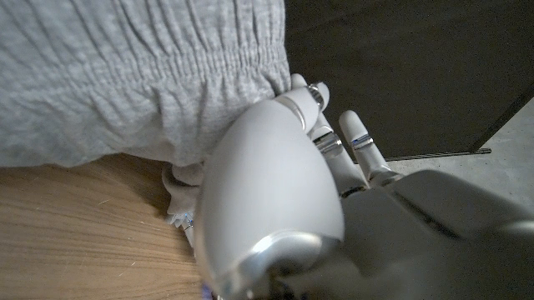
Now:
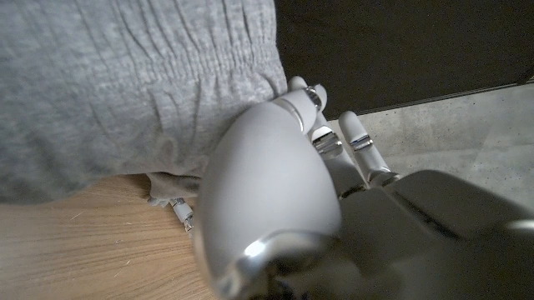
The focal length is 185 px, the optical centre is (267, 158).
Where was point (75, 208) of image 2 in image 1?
[105, 194]
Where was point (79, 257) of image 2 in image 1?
[95, 245]
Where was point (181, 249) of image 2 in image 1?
[180, 264]
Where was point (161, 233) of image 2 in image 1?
[166, 241]
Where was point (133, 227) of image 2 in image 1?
[145, 227]
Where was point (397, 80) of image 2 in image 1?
[378, 137]
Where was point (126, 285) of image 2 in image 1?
[126, 289]
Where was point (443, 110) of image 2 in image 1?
[415, 168]
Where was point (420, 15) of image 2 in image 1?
[394, 89]
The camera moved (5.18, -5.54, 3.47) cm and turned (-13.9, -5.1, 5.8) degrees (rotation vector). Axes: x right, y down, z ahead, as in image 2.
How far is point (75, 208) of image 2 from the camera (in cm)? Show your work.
In image 1: (105, 194)
Lens distortion: small
Corrected for the turn = (105, 194) rotated by (13.9, 5.1, -5.8) degrees = (137, 162)
Shift in x = 137 - 75 = 62 px
Pixels from centre = 137 - 267 = -130 px
Depth = (focal length * move right - pixels from centre * move ahead) / shift = (185 * 5.18 - (-130) * 3.47) / 62 = (958.3 - (-451.1)) / 62 = 1409.4 / 62 = 22.7 cm
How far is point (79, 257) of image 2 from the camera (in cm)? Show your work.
In image 1: (95, 245)
Lens distortion: small, but non-square pixels can throw off triangulation
Depth by eye ≈ 23.1 cm
